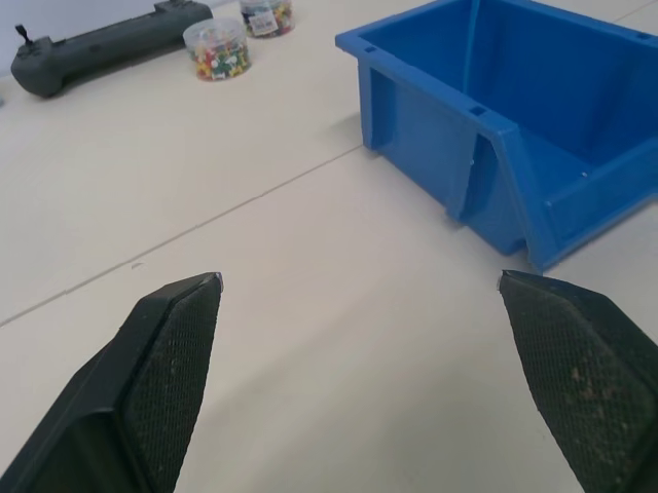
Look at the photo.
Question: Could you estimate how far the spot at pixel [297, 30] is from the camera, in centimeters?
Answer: About 47.6 centimeters.

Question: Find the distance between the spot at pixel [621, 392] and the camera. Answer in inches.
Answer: About 2.4 inches.

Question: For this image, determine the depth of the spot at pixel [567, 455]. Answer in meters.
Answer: About 0.073 meters.

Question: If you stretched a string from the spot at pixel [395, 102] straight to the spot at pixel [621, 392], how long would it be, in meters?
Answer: About 0.220 meters.

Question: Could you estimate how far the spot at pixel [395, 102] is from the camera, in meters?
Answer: About 0.250 meters.

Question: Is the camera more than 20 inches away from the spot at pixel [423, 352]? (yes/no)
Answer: No.

